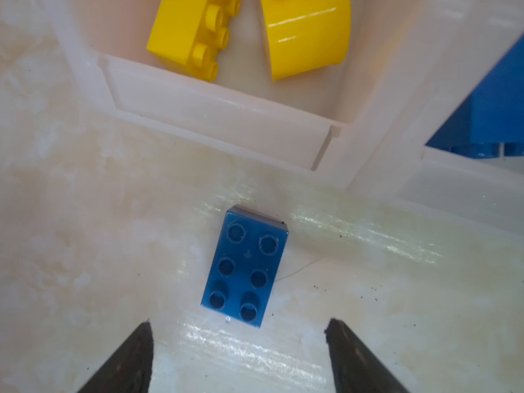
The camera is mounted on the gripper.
- If the end effector should aim straight at the blue oblong lego, what in-plane move is needed?
- Right 0.4 cm; up 0.3 cm
- Along the gripper's pointing direction, how far is the fingertip plane from the blue oblong lego?
A. 3.3 cm
B. 1.9 cm
- A.
